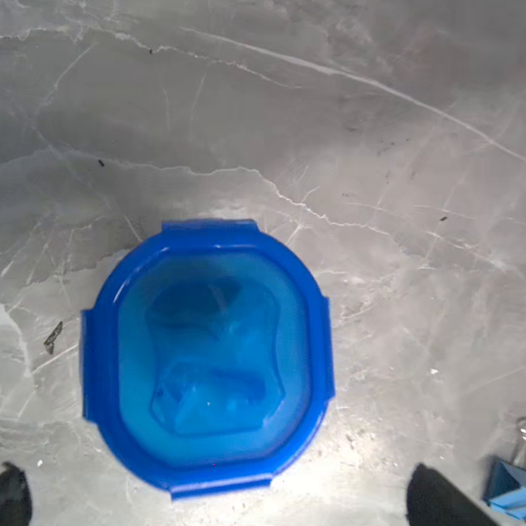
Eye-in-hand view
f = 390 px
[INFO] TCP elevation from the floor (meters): 0.181
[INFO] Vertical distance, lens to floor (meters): 0.277
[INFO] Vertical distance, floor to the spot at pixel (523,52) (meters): 0.000
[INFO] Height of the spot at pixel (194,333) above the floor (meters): 0.142
